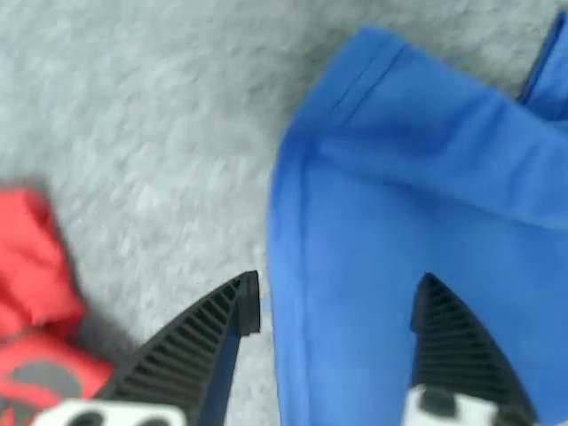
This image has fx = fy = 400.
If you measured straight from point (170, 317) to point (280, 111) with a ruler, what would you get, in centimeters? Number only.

11.9

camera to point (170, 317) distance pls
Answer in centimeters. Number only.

20.9

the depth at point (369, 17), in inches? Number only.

6.9

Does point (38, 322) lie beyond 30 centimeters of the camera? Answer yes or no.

no

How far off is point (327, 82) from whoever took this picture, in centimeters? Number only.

17.7

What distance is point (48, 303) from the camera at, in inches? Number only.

7.4

